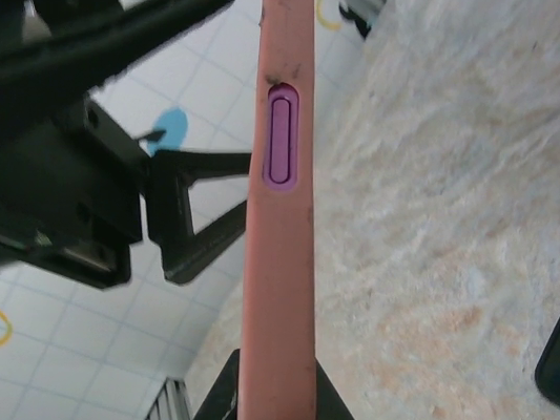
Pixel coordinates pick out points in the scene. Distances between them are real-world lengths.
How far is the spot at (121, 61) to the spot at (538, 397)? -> 0.241 metres
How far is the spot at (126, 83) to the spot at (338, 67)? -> 0.352 metres
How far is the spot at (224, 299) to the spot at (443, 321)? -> 0.471 metres
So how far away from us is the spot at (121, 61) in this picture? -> 0.091 metres
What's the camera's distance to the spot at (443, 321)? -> 0.279 metres
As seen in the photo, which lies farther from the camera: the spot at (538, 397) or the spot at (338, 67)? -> The spot at (338, 67)
